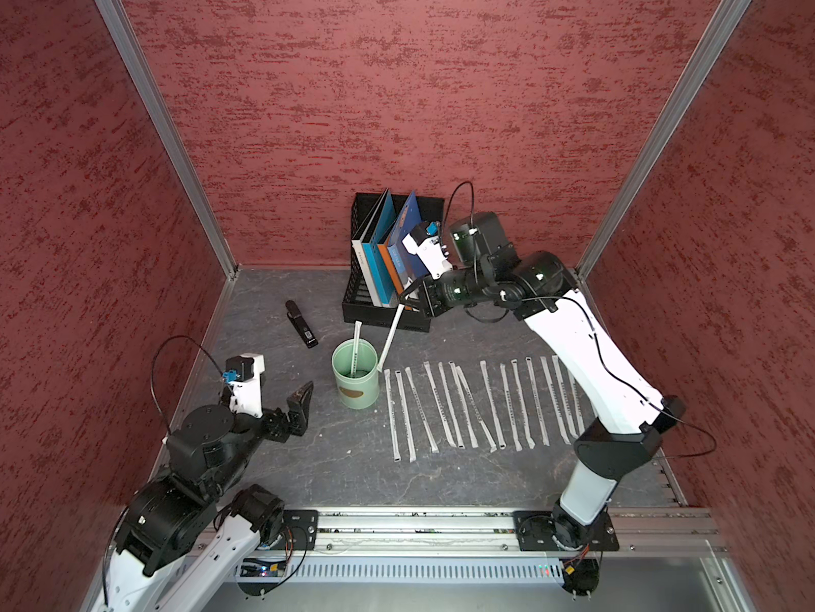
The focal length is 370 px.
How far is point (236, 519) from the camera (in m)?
0.64
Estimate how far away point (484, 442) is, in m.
0.87
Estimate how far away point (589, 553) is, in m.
0.73
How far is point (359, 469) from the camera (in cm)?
83.6
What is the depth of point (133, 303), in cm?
80.0
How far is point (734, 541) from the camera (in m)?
0.72
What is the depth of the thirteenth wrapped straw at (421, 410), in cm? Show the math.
Real span ≈ 23.0 cm
Edge pixels: (406, 367), (436, 453)
Span in the image = √((436 - 406)² + (453 - 367)²) = 91 px
Depth = focal length · real span / span in the image = 370 · 23.0 / 91 = 93.5 cm
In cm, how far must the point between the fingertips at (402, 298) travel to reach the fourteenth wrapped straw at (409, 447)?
39.5
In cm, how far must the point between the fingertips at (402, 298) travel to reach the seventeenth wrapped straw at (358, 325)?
21.5
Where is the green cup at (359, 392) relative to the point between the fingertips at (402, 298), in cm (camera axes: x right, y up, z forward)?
-9.4, -21.6, 18.9
